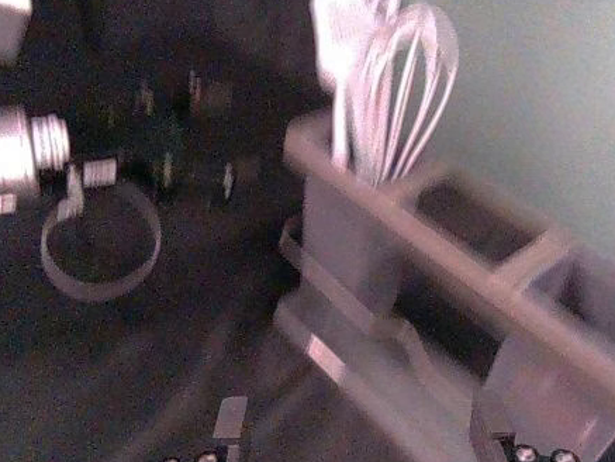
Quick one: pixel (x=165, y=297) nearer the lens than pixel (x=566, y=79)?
yes
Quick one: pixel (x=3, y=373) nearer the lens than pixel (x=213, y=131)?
yes
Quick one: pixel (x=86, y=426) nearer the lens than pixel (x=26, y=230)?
yes
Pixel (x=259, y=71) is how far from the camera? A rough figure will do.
725mm
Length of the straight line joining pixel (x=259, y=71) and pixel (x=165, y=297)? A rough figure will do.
403mm
